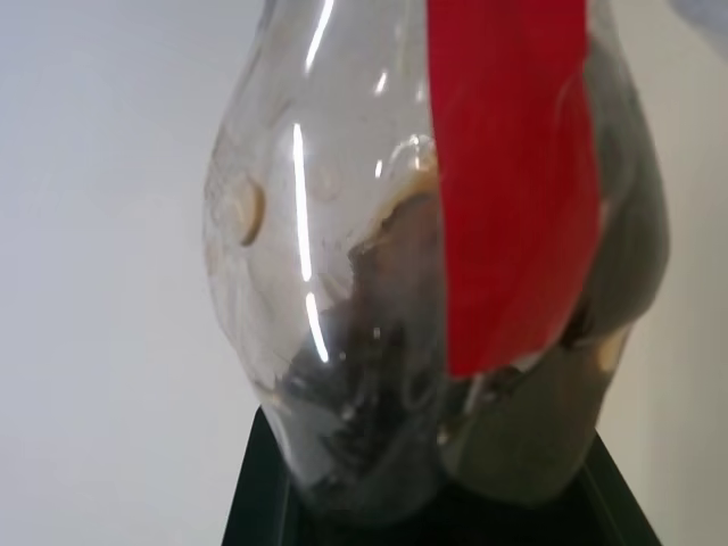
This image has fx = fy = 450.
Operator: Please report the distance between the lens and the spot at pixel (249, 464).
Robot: 6.4 centimetres
